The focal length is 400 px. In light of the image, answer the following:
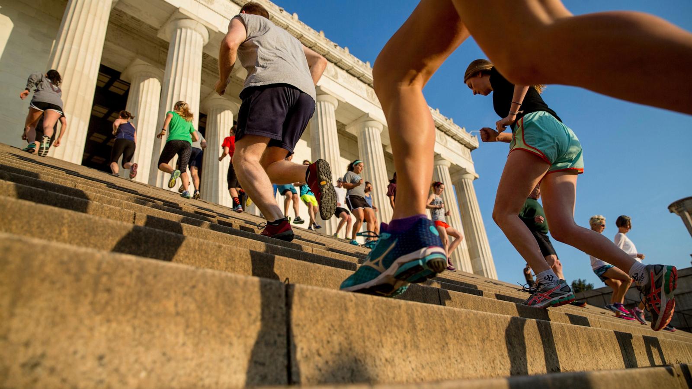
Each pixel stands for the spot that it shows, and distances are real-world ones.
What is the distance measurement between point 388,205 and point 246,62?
14.0m

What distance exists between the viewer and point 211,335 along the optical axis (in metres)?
0.94

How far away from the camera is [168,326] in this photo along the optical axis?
88 cm

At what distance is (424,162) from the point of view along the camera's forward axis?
1582 millimetres

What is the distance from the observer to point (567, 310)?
5348 millimetres

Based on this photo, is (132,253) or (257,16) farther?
(257,16)

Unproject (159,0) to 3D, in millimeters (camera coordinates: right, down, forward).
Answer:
(-5544, -5762, 11930)

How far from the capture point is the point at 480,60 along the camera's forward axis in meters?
3.44

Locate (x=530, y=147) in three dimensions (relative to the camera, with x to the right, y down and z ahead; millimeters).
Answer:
(1284, -327, 2803)

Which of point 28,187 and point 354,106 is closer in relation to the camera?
point 28,187

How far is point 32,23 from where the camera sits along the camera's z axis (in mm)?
11734

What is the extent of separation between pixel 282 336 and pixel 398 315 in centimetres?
44

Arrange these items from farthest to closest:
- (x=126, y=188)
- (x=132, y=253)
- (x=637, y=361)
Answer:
1. (x=126, y=188)
2. (x=637, y=361)
3. (x=132, y=253)

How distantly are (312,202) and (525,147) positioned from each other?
25.9 feet

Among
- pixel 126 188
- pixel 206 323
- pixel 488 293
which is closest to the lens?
pixel 206 323

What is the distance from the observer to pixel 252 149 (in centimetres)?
297

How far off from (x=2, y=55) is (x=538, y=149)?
13.8 m

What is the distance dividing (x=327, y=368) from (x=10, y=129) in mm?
12900

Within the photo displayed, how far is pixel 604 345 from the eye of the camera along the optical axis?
2213mm

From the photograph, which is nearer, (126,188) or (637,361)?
(637,361)

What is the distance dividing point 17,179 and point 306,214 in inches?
638

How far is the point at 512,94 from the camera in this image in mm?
3098

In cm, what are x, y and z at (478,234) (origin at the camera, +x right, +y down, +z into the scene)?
(737, 222, 2233)
